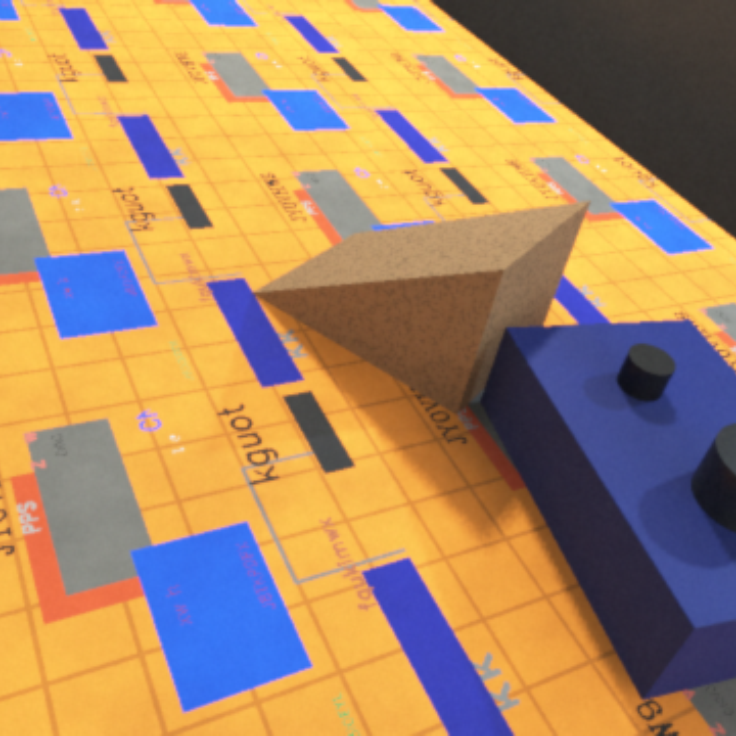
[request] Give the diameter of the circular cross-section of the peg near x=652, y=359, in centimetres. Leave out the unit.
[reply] 2.7
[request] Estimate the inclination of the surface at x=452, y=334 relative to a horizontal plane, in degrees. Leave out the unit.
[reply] 90
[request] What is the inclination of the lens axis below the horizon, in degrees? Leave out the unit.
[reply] 39
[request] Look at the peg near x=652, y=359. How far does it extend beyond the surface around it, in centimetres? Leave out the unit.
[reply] 2.0
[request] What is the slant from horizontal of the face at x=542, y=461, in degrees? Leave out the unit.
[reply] 90
